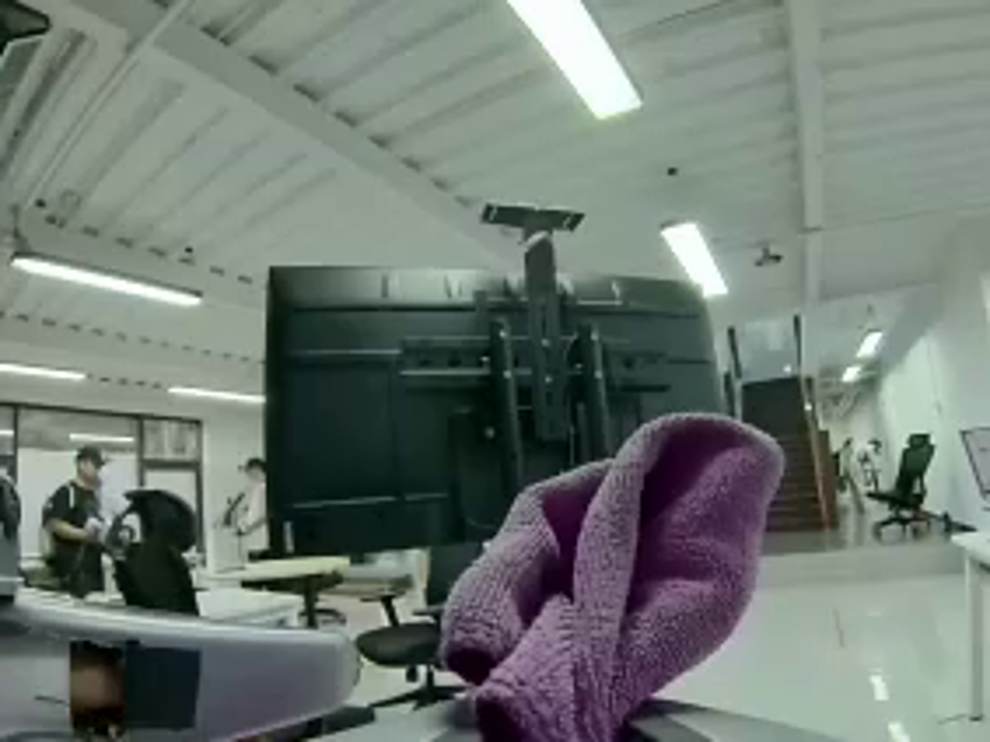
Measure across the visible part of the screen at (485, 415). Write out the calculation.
Physical size ≈ 116.1 cm
Opposite edges: (262, 437), (715, 394)
Size in the image = √((715 - 262)² + (437 - 394)²) = 455 px
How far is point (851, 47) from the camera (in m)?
1.88
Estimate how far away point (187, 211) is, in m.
2.64
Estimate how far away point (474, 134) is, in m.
2.43
